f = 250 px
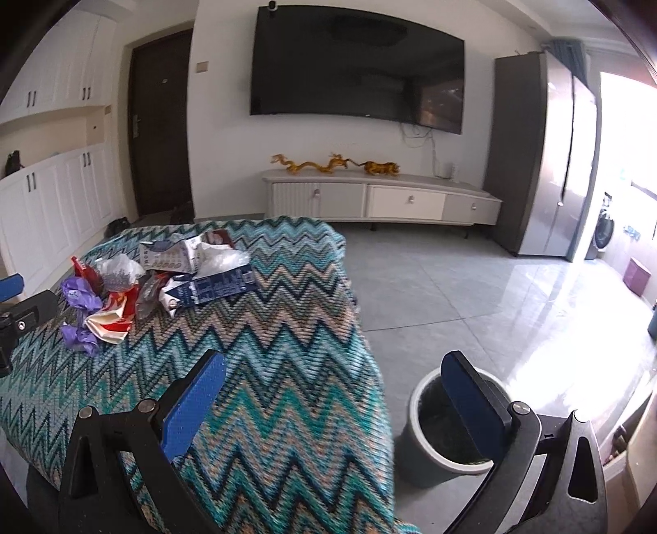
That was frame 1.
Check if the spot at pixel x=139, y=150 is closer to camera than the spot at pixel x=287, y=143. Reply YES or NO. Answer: NO
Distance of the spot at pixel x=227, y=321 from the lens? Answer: I'd estimate 0.28 meters.
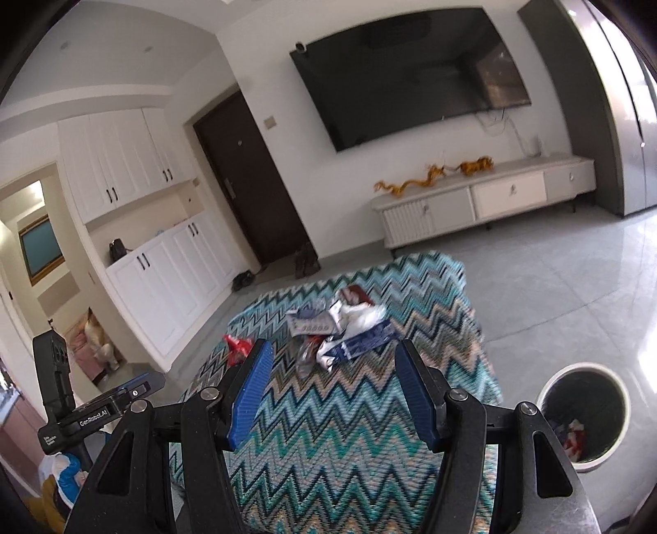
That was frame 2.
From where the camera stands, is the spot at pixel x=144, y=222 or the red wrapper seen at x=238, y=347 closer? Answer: Looks like the red wrapper seen at x=238, y=347.
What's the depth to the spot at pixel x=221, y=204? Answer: Somewhere near 2.60 meters.
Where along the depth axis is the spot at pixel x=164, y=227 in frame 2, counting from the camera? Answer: Roughly 2.17 meters.
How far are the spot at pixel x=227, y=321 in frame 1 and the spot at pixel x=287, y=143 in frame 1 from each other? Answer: Straight line: 1.58 meters.
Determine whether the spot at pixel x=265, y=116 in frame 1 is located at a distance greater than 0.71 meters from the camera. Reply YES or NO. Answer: YES
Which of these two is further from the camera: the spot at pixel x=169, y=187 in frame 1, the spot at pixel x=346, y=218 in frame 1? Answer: The spot at pixel x=169, y=187 in frame 1 is further.
